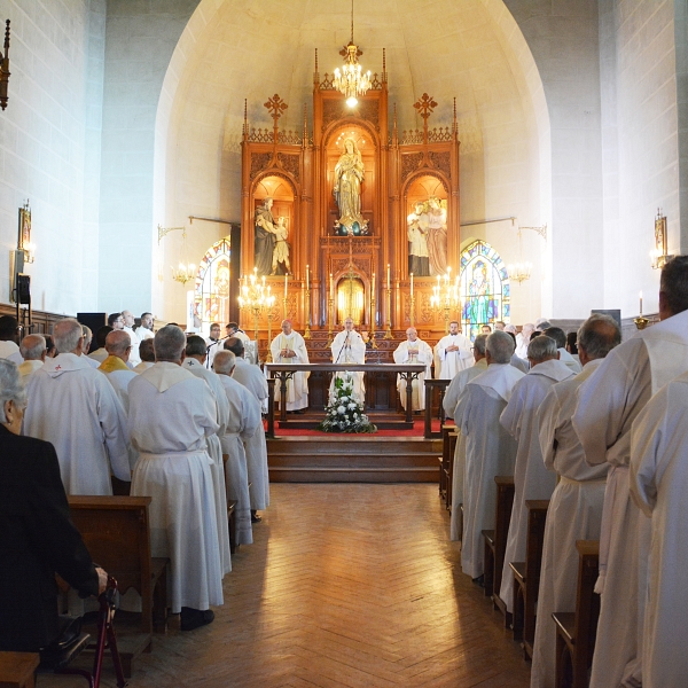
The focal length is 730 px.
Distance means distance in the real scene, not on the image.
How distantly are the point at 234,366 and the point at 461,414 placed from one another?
7.63 ft

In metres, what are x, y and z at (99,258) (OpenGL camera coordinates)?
(-4.60, 1.60, -13.77)

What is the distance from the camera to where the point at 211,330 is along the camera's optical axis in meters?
11.1

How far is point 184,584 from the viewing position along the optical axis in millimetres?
4512

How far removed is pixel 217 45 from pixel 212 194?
10.3 ft

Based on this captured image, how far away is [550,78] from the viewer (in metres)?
14.2

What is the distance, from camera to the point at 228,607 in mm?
4883

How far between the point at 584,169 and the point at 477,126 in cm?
338

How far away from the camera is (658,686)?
2193mm

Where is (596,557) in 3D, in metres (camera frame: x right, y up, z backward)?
(1.05, -0.89, -3.05)

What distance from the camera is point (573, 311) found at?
14000 mm

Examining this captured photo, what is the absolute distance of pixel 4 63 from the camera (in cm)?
705

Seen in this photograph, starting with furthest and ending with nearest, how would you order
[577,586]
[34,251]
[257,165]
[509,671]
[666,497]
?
[257,165] > [34,251] > [509,671] > [577,586] > [666,497]

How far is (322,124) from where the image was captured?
16.1 metres

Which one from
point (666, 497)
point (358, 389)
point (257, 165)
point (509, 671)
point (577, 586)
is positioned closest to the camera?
point (666, 497)

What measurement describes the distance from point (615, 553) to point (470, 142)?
1523 centimetres

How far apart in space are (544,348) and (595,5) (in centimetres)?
1225

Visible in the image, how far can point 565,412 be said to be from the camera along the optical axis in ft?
11.6

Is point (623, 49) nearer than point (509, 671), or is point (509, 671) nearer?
point (509, 671)

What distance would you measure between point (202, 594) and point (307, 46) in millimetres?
15049

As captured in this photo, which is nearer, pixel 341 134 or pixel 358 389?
pixel 358 389

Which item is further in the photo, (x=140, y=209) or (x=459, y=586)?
(x=140, y=209)

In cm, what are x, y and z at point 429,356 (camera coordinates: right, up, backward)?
(160, -22, -1369)
